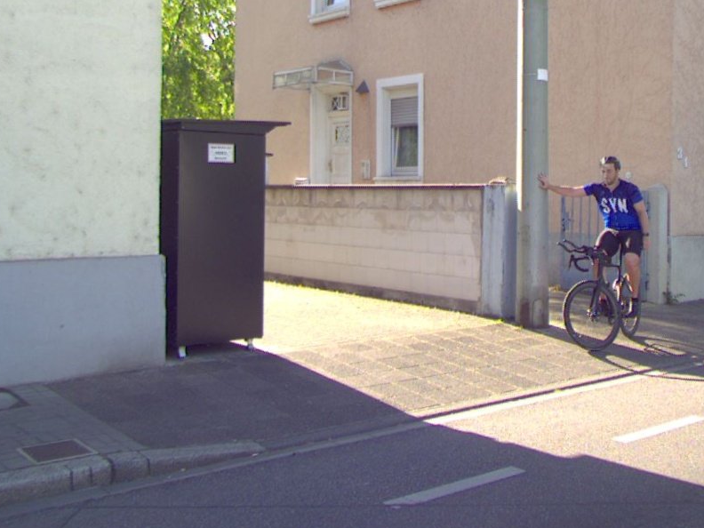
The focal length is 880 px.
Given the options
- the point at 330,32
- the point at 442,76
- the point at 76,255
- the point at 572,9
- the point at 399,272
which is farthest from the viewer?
the point at 330,32

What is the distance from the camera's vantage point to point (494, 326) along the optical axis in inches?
363

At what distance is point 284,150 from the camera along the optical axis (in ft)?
63.7

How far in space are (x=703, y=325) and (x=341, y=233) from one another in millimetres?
4818

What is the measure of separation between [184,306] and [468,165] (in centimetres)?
844

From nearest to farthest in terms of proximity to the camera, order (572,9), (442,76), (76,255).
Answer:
1. (76,255)
2. (572,9)
3. (442,76)

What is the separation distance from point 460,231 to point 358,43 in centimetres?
785

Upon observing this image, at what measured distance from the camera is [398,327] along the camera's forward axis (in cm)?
897

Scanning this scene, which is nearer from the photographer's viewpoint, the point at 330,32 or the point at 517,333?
the point at 517,333

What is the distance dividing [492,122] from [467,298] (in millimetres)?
5040

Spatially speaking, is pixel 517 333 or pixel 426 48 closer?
pixel 517 333

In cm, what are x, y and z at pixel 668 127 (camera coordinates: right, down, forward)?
(438, -181, 1198)

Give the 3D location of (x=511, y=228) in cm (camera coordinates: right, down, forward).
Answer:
(180, -39, 988)

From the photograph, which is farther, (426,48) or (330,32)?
(330,32)

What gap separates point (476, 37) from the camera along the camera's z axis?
1463 centimetres

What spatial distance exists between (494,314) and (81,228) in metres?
4.91

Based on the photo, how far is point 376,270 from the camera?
38.2ft

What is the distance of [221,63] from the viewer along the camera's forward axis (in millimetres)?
30217

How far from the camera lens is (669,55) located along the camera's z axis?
11864 mm

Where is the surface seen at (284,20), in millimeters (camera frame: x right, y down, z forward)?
(-1476, -5165, 19130)

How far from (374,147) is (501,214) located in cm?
739

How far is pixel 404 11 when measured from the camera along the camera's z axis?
631 inches

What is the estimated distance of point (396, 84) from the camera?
1652cm
